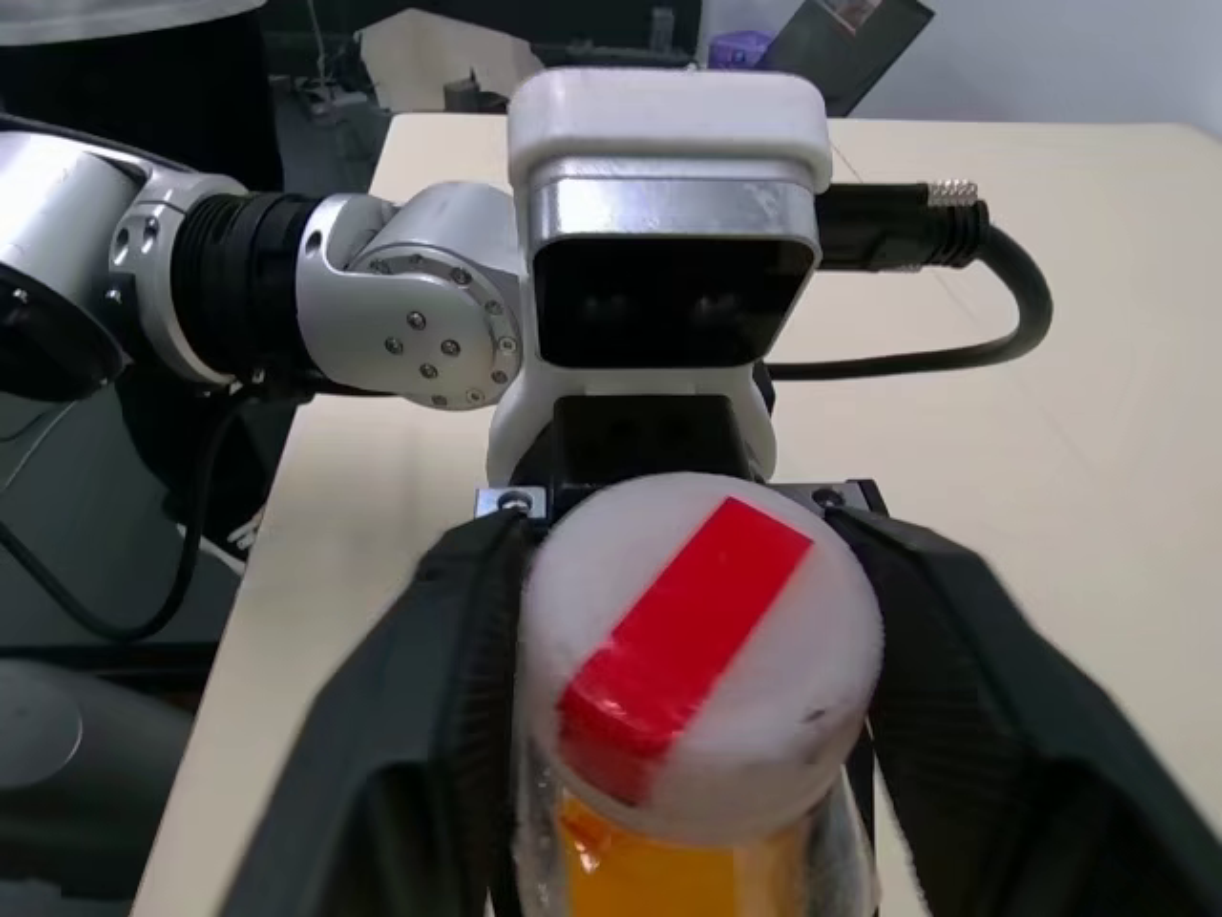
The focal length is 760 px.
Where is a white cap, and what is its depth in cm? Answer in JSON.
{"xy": [701, 625], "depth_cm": 7.7}
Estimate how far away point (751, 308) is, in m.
0.12
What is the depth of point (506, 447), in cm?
16.1
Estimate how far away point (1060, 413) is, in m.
0.40
